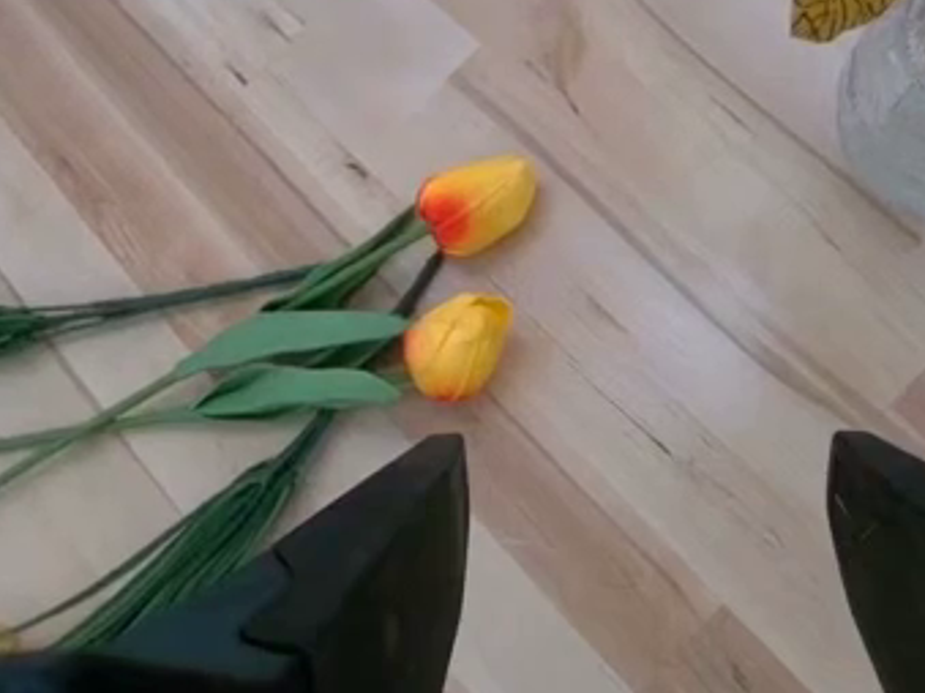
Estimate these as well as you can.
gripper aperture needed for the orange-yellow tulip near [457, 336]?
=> 35 mm
